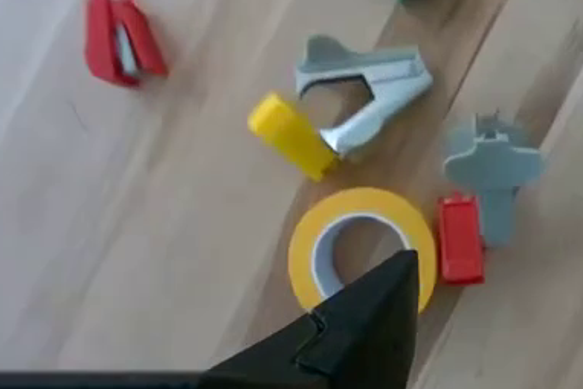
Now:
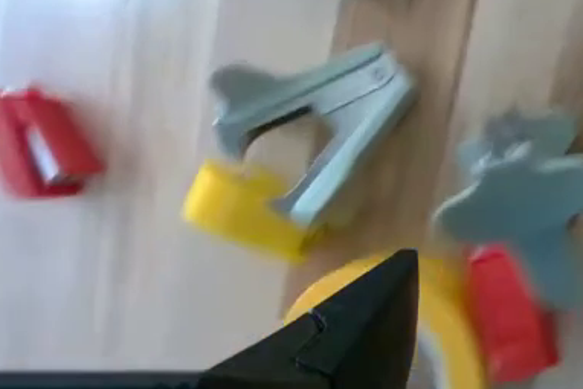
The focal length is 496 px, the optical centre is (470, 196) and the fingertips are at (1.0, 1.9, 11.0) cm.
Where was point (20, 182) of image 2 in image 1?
[103, 67]
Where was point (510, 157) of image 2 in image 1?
[497, 139]
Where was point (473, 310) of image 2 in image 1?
[438, 234]
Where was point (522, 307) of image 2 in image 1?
[473, 241]
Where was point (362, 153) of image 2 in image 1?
[390, 115]
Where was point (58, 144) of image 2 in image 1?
[140, 46]
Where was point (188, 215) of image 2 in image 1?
[253, 127]
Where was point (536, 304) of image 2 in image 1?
[481, 238]
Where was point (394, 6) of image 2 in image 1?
[429, 28]
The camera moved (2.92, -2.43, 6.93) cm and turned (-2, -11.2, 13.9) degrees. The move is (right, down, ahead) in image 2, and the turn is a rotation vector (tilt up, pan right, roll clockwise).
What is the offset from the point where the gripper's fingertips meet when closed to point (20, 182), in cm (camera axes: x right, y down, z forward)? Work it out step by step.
In image 1: (103, 67)
Lens distortion: small
Without the rotation = (103, 67) rotated by (2, 11.2, -13.9) degrees = (214, 136)
Parallax in x = 214 - 20 = 194 px
Pixels from centre = 214 - 470 = -256 px
Depth = (focal length * move right - pixels from centre * move ahead) / parallax = (496 * 2.92 - (-256) * 6.93) / 194 = (1448.32 - (-1774.08)) / 194 = 3222.4 / 194 = 16.6 cm
Right of the camera ≈ -15.3 cm
Down from the camera ≈ -0.5 cm
From the fingertips = (right, down, depth) - fingertips = (-15.3, -0.5, 16.6) - (1.0, 1.9, 11.0) = (-16.3, -2.4, 5.6) cm
Between the fingers? no
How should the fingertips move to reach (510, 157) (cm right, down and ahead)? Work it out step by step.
In image 1: (497, 139)
Lens distortion: small
Without the rotation = (497, 139) rotated by (2, 11.2, -13.9) degrees = (579, 103)
Parallax in x = 579 - 510 = 69 px
Pixels from centre = 579 - 470 = 109 px
Depth = (focal length * move right - pixels from centre * move ahead) / parallax = (496 * 2.92 - 109 * 6.93) / 69 = (1448.32 - 755.37) / 69 = 692.95 / 69 = 10.0 cm
Right of the camera = (x - centre x) * depth / focal length = (510 - 470) * 10.0 / 496 = 0.8 cm
Down from the camera = (y - centre y) * depth / focal length = (157 - 196) * 10.0 / 496 = -0.8 cm
From the fingertips = (right, down, depth) - fingertips = (0.8, -0.8, 10.0) - (1.0, 1.9, 11.0) = (-0.2, -2.7, -1.0) cm
Between the fingers? no
